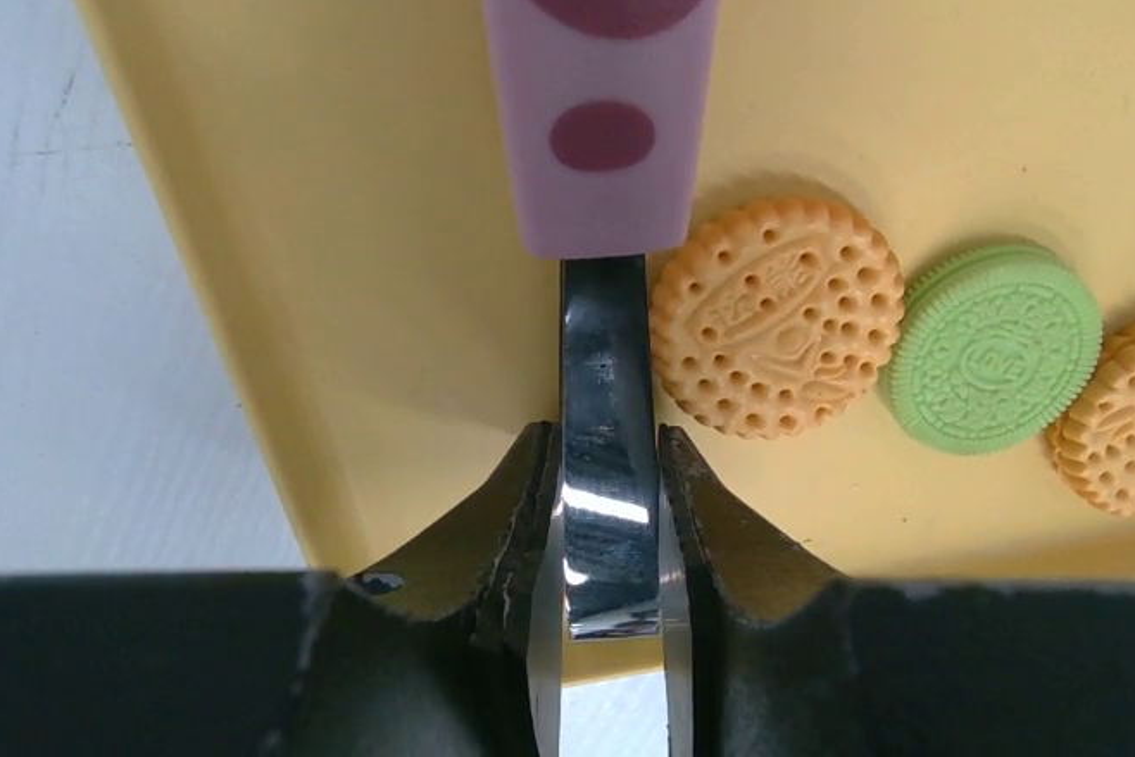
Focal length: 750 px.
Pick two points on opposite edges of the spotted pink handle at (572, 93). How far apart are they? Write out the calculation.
True span ≈ 2.3 cm
Edge pixels: (497, 93), (704, 93)
Span in the image = 704 - 497 = 207 px
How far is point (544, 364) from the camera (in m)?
0.149
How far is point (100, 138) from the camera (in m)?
0.123
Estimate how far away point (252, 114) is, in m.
0.123
